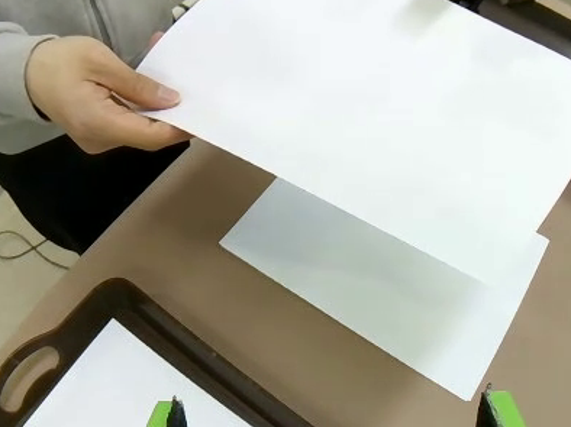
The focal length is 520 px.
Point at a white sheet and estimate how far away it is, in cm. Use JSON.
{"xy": [409, 303], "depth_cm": 52.4}
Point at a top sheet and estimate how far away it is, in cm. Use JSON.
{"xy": [441, 126], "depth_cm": 35.9}
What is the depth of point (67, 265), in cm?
153.4
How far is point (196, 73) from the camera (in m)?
0.357
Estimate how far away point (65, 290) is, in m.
0.511
